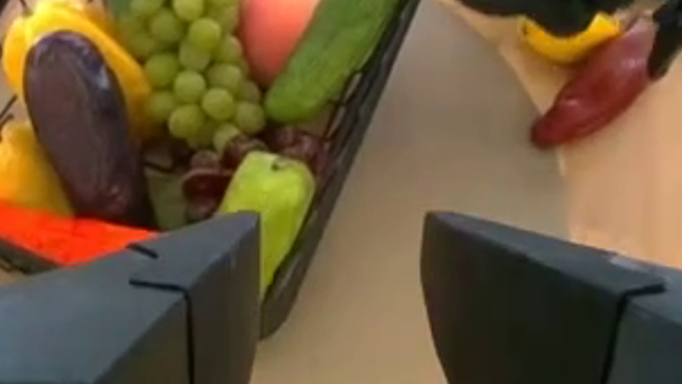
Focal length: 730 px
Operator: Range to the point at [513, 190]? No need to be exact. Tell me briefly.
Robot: Somewhere near 0.45 m.
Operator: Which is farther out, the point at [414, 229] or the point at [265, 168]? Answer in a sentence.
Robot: The point at [414, 229] is the farther one.
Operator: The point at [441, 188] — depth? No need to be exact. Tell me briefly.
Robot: Around 0.45 m.
